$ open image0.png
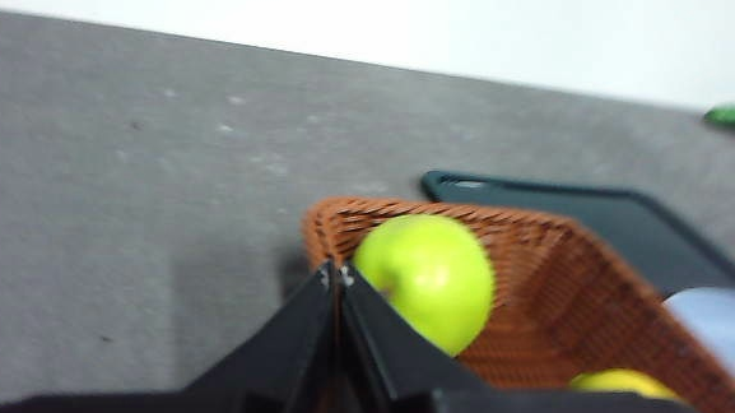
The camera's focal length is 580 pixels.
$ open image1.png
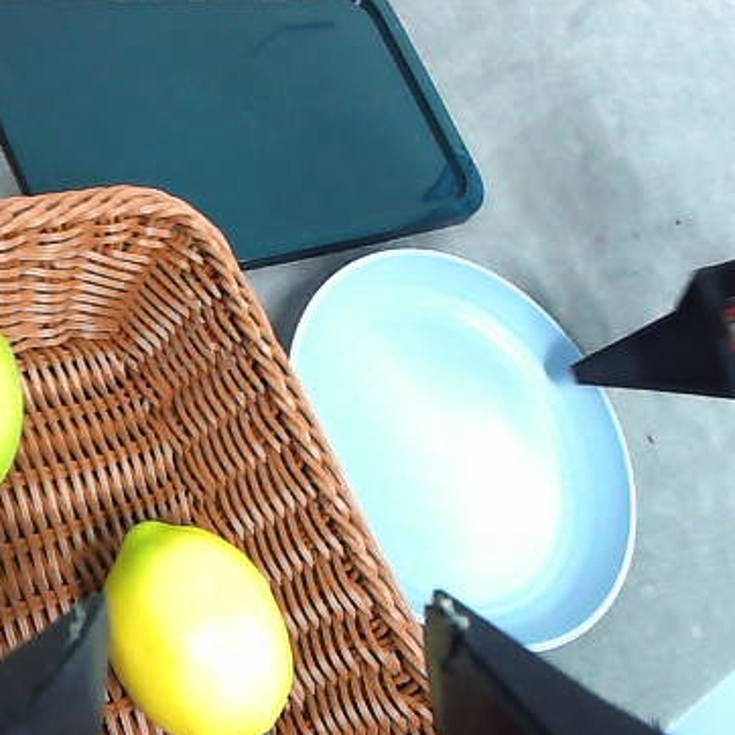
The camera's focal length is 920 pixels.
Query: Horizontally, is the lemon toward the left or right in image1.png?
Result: left
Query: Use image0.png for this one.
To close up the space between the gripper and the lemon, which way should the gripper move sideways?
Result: right
